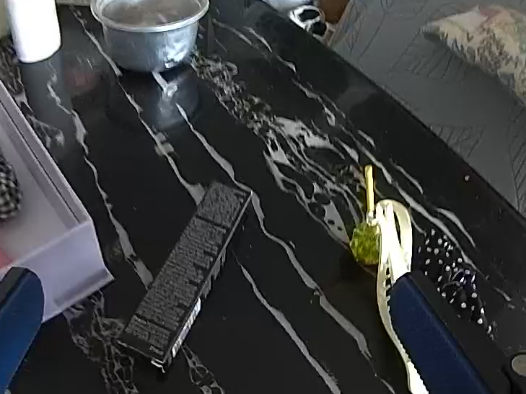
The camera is 23 centimeters above the table.
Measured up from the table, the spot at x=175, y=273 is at 2 centimeters.
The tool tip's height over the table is 11 centimeters.
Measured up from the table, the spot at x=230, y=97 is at 0 centimeters.
